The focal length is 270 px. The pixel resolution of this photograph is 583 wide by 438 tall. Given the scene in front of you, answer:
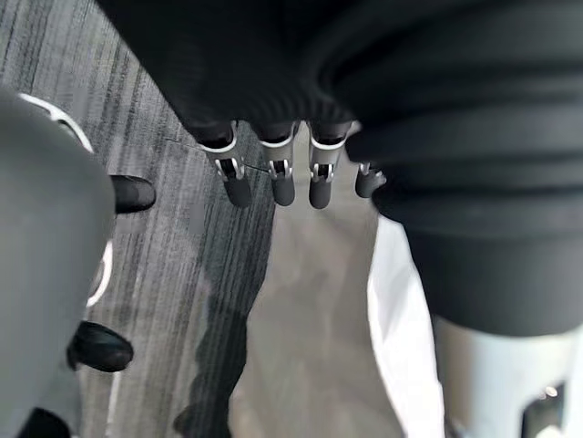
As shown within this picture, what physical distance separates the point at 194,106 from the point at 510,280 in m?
0.089

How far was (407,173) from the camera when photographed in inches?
2.40

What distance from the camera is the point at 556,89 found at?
44mm

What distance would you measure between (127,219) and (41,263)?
46.2 centimetres

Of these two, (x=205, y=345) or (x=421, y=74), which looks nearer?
(x=421, y=74)

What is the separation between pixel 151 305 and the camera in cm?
58.6

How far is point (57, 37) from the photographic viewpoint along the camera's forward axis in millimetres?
476

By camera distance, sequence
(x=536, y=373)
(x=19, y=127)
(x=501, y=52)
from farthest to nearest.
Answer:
(x=19, y=127) → (x=536, y=373) → (x=501, y=52)

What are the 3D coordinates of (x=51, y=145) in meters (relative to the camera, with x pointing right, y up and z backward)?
(-0.133, 0.044, -0.148)

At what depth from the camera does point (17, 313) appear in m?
0.134

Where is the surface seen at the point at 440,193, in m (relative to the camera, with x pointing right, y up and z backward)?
(0.029, 0.007, -0.057)

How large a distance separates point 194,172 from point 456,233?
0.596m

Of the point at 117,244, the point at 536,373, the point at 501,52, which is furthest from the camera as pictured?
the point at 117,244

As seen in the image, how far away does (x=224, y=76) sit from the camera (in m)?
0.068

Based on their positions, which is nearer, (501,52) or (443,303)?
(501,52)

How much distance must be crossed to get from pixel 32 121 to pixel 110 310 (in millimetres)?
532

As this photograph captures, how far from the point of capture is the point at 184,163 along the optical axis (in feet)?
1.884

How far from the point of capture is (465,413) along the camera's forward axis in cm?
7.3

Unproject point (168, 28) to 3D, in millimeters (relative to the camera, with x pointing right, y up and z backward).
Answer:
(-28, 43, -60)

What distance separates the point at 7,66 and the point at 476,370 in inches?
28.92

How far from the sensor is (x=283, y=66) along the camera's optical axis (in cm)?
6.3

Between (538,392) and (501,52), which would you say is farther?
(538,392)
